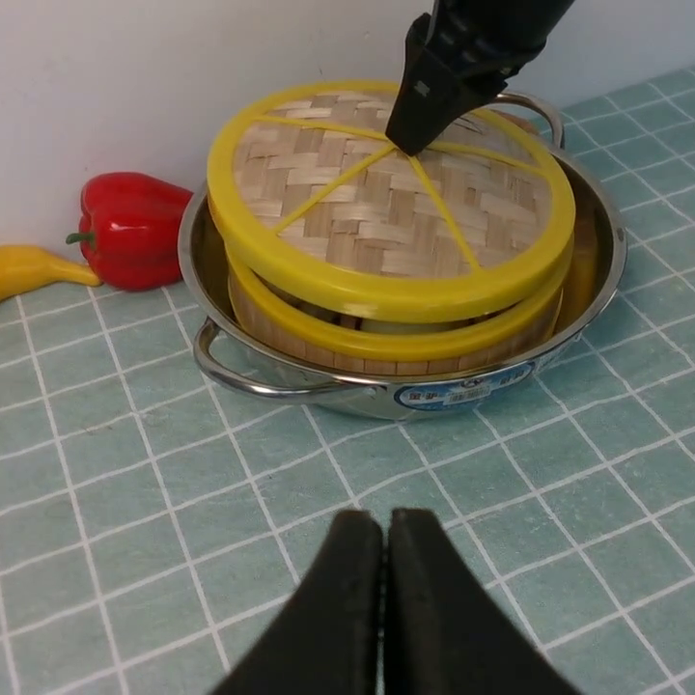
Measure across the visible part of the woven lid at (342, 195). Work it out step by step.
Actual size ≈ 20.7 cm
Opposite edges: (207, 179), (571, 224)
Size in the image = √((571 − 207)² + (224 − 179)²) = 367 px
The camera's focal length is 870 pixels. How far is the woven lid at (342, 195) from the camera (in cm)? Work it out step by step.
Depth = focal length × actual size ÷ size in the image = 870 × 20.7 ÷ 367 = 49.1 cm
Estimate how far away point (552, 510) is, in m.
0.481
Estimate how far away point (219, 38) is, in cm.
57.4
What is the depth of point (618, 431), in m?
0.521
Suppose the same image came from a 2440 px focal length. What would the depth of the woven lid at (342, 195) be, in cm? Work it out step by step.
Depth = focal length × actual size ÷ size in the image = 2440 × 20.7 ÷ 367 = 137.6 cm
